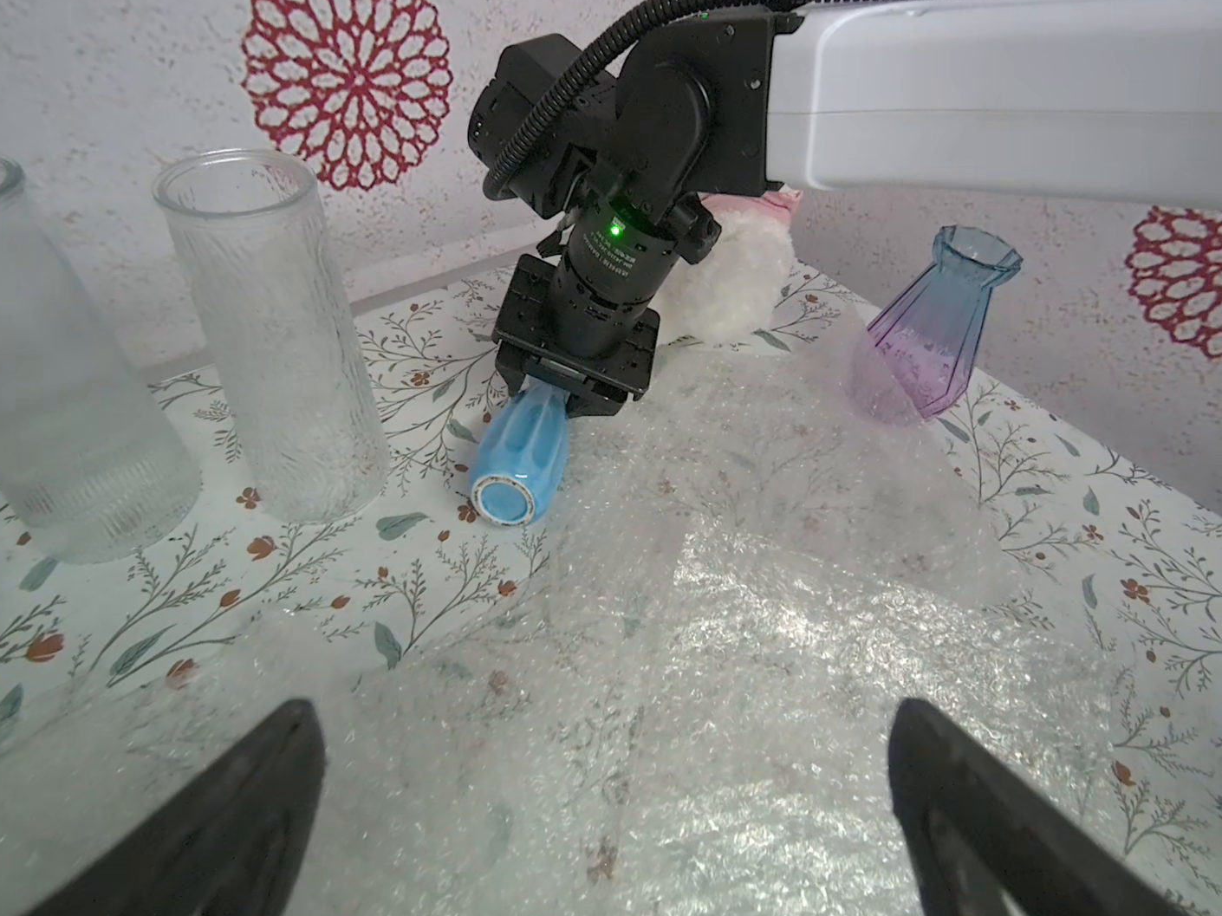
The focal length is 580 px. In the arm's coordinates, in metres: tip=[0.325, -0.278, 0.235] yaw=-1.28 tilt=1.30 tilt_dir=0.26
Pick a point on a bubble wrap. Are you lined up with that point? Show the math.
Bubble wrap: pixel (621, 756)
Going straight down, the gripper lands: below the image
Error right in the image: about 0.033 m
Error up in the image: about 0.068 m
Image right, in the arm's axes = (cos(yaw), sin(yaw)) = (cos(-1.28), sin(-1.28)) = (0.287, -0.958)
Image up, in the arm's axes = (-sin(yaw), cos(yaw)) = (0.958, 0.287)
Move = error right * image right + error up * image up = 0.033 * (0.287, -0.958) + 0.068 * (0.958, 0.287) = (0.075, -0.012) m
Target = tip + move = (0.325, -0.278) + (0.075, -0.012) = (0.400, -0.290) m
Length of the move = sqrt(0.075^2 + (-0.012)^2) = 0.076 m
Lined up (within 0.02 m)? 0.076 >= 0.02, so no
